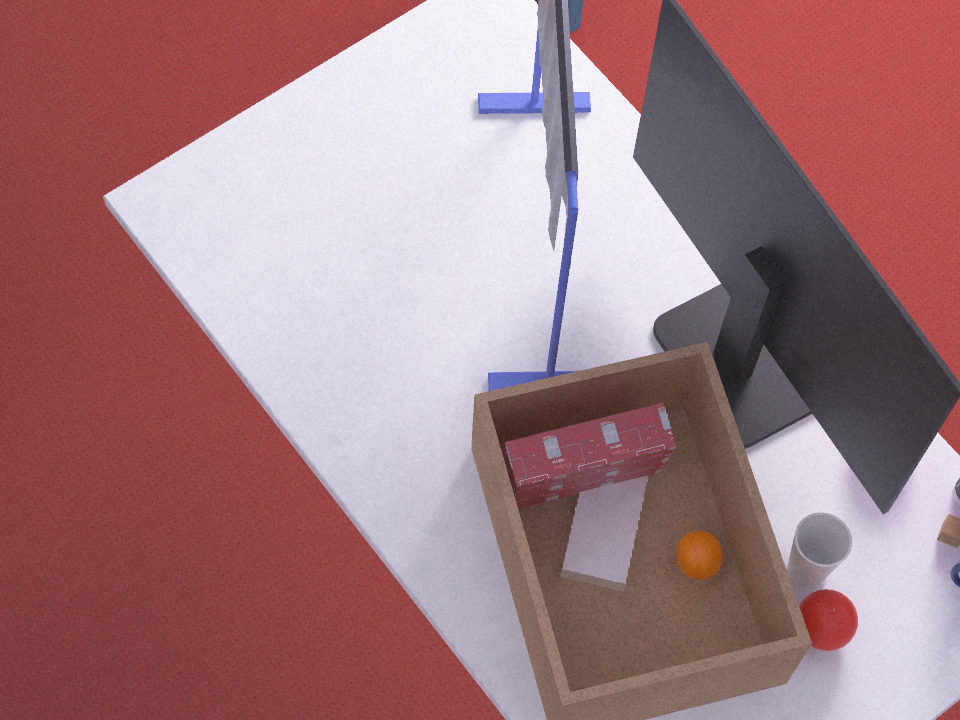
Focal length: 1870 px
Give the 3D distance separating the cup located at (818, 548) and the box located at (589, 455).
0.35 meters
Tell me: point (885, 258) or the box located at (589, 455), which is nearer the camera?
The box located at (589, 455).
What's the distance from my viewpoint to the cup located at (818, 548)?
2.37 meters or so.
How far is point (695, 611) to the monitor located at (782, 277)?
Roughly 0.44 meters in a straight line.
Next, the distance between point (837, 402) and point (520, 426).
My estimate is 0.40 meters.
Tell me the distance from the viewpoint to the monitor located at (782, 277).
2.25 meters.
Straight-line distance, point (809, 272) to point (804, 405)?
Looks like 0.34 meters.
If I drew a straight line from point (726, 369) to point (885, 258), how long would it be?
It's about 1.07 meters.
